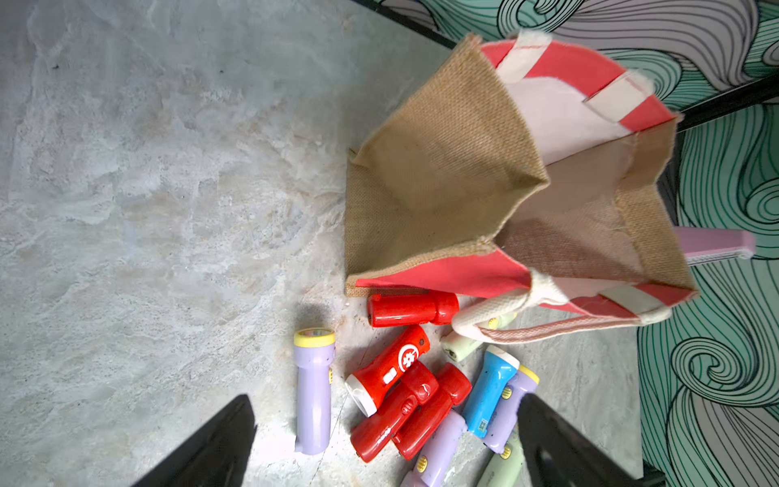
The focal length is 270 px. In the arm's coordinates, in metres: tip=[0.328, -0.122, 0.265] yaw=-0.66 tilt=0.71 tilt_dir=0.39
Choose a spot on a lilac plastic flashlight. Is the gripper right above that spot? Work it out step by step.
Lilac plastic flashlight: pixel (315, 340)
Spot straight below the gripper: (300, 321)
Error right in the picture ≈ 0.011 m
Error up in the picture ≈ -0.014 m
Picture right, in the arm's axes = (cos(yaw), sin(yaw)) = (cos(-0.66), sin(-0.66)) = (0.790, -0.613)
Picture up, in the arm's axes = (-sin(yaw), cos(yaw)) = (0.613, 0.790)
Move = error right × picture right + error up × picture up = 0.011 × (0.790, -0.613) + (-0.014) × (0.613, 0.790) = (0.000, -0.018) m
Goal = tip + move = (0.328, -0.122) + (0.000, -0.018) = (0.328, -0.140) m
Length of the move = √(0.000² + (-0.018)²) = 0.018 m
Lined up (within 0.02 m)? 0.018 < 0.02, so yes
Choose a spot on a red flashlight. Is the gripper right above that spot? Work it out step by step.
Red flashlight: pixel (418, 386)
Spot straight below the gripper: (300, 321)
Error right in the picture ≈ 0.137 m
Error up in the picture ≈ -0.076 m
Picture right, in the arm's axes = (cos(yaw), sin(yaw)) = (cos(-0.66), sin(-0.66)) = (0.790, -0.613)
Picture up, in the arm's axes = (-sin(yaw), cos(yaw)) = (0.613, 0.790)
Move = error right × picture right + error up × picture up = 0.137 × (0.790, -0.613) + (-0.076) × (0.613, 0.790) = (0.062, -0.144) m
Goal = tip + move = (0.328, -0.122) + (0.062, -0.144) = (0.390, -0.266) m
Length of the move = √(0.062² + (-0.144)²) = 0.157 m
Lined up (within 0.02 m)? 0.157 ≥ 0.02, so no
